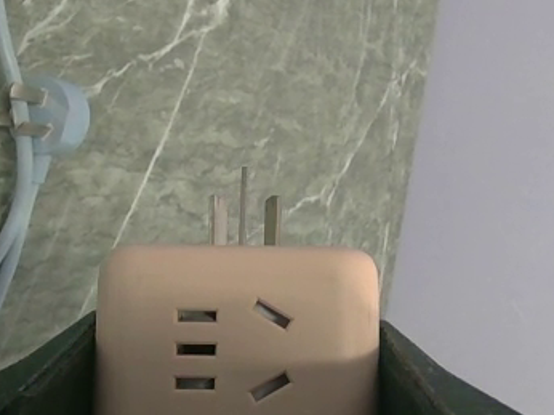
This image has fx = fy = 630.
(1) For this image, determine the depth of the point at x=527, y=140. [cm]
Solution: About 69.1 cm
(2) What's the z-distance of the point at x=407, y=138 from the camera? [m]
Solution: About 0.710 m
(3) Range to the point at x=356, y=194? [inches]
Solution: About 24.6 in
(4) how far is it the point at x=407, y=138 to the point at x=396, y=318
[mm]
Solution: About 214 mm
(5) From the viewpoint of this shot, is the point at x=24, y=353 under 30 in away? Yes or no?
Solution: Yes
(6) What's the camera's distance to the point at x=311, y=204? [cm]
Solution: About 55.5 cm
